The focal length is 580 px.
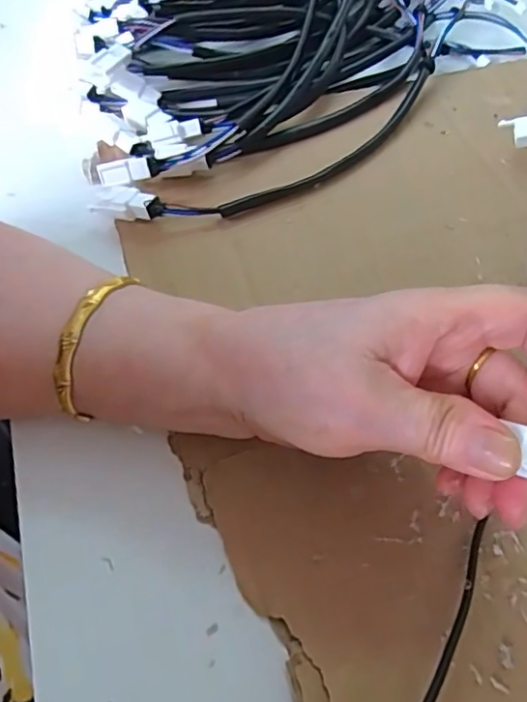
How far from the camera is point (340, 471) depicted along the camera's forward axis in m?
0.242

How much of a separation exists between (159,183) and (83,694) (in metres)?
0.247

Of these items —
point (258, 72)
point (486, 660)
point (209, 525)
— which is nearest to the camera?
point (486, 660)

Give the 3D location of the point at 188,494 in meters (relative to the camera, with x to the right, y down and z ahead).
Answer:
(-0.030, 0.058, 0.249)

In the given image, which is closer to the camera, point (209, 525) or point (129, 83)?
point (209, 525)

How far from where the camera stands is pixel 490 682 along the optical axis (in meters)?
0.203

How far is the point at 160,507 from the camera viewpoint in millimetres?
248

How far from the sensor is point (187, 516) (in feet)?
0.806

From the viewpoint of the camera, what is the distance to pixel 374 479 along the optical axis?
9.45 inches

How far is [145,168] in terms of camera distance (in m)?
0.321

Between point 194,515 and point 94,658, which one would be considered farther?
point 194,515

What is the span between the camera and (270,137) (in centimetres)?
35.2

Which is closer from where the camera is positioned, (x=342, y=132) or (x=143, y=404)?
(x=143, y=404)

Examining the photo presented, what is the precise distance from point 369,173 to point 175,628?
25.5cm

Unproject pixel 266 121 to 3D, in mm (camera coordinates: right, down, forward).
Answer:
(2, -138, 343)

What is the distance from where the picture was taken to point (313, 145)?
352mm

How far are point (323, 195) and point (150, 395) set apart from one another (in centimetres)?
16.9

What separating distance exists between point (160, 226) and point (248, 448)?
0.455ft

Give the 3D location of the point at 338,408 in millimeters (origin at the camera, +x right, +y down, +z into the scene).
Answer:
(24, 17, 180)

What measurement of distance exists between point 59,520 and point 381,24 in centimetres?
40.6

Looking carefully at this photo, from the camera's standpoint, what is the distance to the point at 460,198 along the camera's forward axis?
331 millimetres

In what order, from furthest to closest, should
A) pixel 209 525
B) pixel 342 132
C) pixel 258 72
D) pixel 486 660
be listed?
pixel 258 72 > pixel 342 132 > pixel 209 525 > pixel 486 660

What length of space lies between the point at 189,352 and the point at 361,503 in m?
0.093
